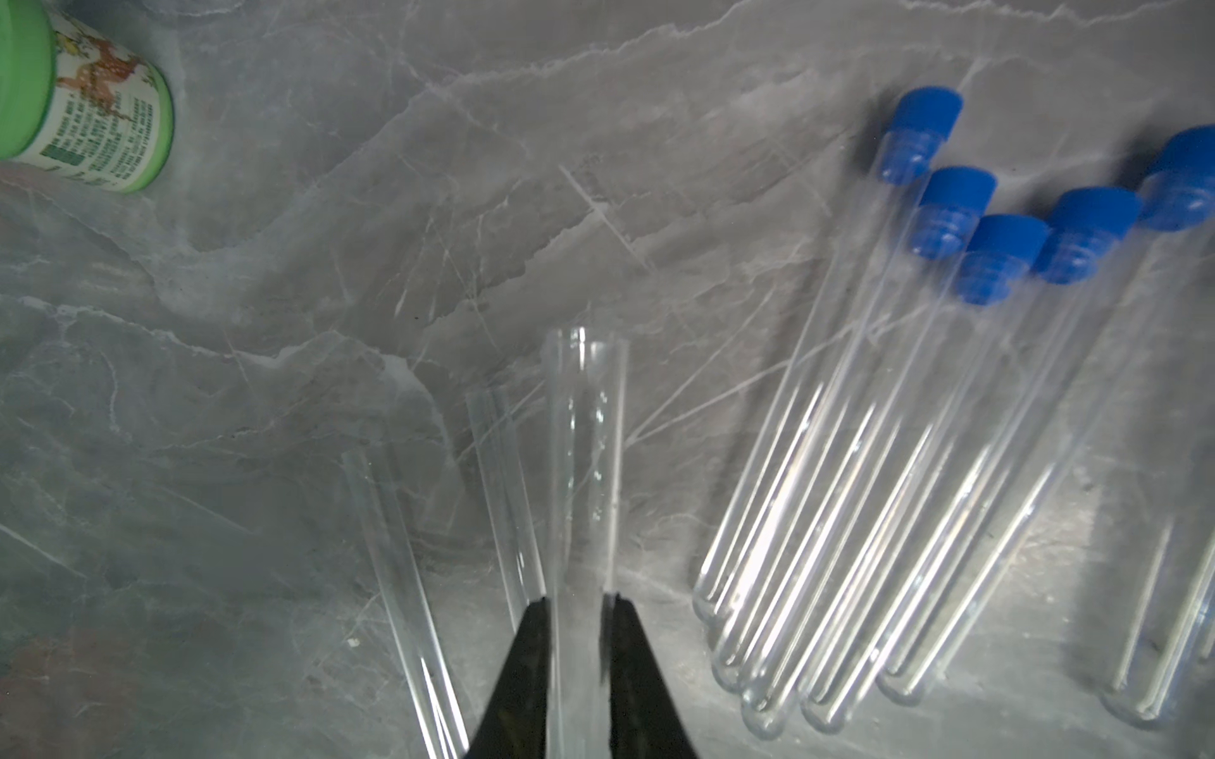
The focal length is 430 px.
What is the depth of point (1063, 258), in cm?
11.3
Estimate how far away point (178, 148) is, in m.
0.203
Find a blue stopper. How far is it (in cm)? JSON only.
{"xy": [1006, 243], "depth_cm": 11.2}
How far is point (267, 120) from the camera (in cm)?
18.8
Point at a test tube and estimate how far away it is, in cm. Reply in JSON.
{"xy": [930, 106], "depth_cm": 11.4}
